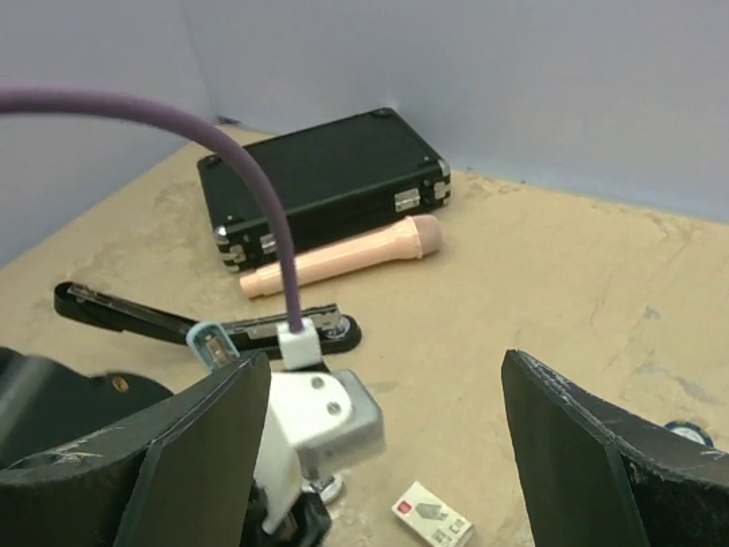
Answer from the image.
(1) What's the depth to the spot at 249,92? Tell me briefly.
Solution: It's roughly 93.7 cm from the lens.
(2) Work out how far the spot at 435,434 is from the camera's viewpoint. Tell me briefly.
Solution: Its depth is about 44.7 cm.
(3) What is the true 3D distance from the spot at 387,169 to the spot at 725,49? Tell me briefly.
Solution: ~37.8 cm
(4) Now determine: the spot at 228,395 or the spot at 387,169, which is farther from the camera? Tell me briefly.
Solution: I'd go with the spot at 387,169.
(5) Given 20 cm, is the spot at 577,349 nearer the camera than that? (Y/N)
Solution: N
(6) Find the distance between the spot at 545,338 and the camera. Tell me briefly.
Solution: About 50.9 cm from the camera.
(7) what is distance between the spot at 545,338 and the spot at 249,92
Tell me briefly.
Solution: Roughly 68.1 cm.
(8) Not the pixel distance, the real one: how far is the spot at 435,434 from the spot at 228,395? Tell me briefly.
Solution: I'd say 36.5 cm.
